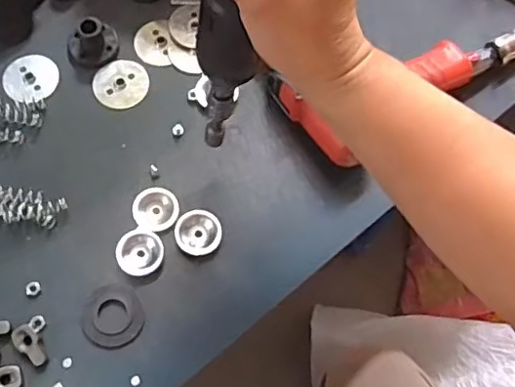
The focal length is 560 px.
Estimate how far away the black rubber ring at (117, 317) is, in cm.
40.8
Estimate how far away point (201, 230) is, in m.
0.422
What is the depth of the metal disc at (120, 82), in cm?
47.3
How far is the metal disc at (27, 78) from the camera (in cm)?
47.7
